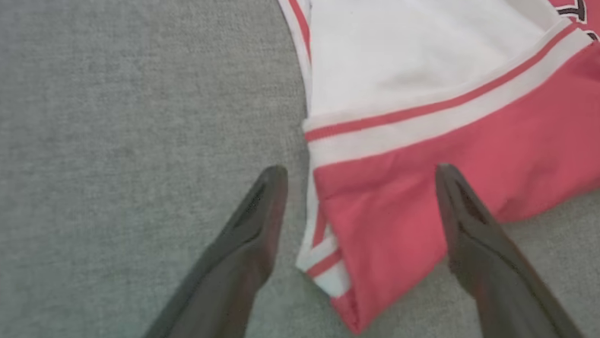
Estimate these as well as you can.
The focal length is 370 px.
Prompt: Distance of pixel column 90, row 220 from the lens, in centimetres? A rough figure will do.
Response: Approx. 12 centimetres

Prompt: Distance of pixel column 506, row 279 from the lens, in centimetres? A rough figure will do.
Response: Approx. 7 centimetres

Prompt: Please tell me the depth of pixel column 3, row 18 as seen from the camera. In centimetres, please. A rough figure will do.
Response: Approx. 13 centimetres

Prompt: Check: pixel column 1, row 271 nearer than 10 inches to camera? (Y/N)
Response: Y

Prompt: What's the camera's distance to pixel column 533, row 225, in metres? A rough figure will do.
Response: Approx. 0.15 metres

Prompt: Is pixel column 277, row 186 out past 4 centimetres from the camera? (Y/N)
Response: Y

